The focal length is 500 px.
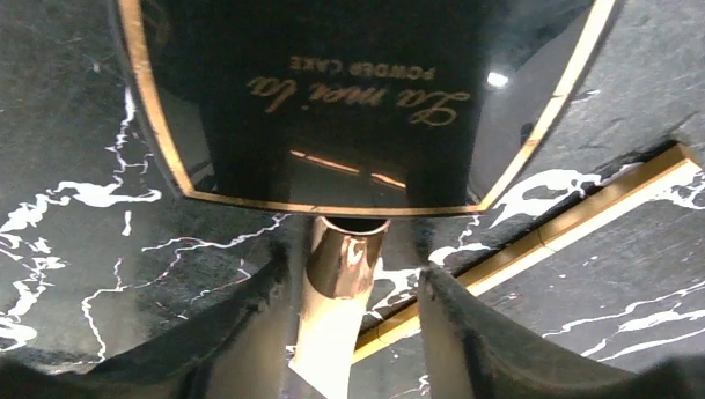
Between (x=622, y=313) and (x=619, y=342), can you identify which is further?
(x=619, y=342)

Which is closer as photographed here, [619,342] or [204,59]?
[204,59]

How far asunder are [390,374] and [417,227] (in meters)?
0.116

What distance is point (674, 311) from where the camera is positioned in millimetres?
184

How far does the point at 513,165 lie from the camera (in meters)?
0.088

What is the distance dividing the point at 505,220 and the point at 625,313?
87mm

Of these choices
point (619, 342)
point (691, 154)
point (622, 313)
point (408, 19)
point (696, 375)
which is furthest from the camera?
point (619, 342)

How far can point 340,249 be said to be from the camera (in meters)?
0.127

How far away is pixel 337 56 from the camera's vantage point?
0.068m

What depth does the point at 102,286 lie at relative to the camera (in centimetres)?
15.6

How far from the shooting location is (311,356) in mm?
165

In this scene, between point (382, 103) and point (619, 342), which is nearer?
point (382, 103)

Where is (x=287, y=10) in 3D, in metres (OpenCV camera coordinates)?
(-0.008, -0.024, 0.063)

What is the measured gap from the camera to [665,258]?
0.152 meters

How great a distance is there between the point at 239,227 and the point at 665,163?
10.4 centimetres

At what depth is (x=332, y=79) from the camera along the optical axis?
0.234ft

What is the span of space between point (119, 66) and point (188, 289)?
0.284 feet

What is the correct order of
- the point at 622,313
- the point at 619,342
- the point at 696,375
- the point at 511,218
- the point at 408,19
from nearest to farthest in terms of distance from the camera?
the point at 696,375
the point at 408,19
the point at 511,218
the point at 622,313
the point at 619,342

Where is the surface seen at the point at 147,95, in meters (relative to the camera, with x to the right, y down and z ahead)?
(-0.030, -0.015, 0.074)

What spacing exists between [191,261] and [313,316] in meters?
0.039

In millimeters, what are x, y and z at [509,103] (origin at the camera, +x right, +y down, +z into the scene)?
(24, -15, 76)

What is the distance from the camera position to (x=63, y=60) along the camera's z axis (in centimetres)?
9.0
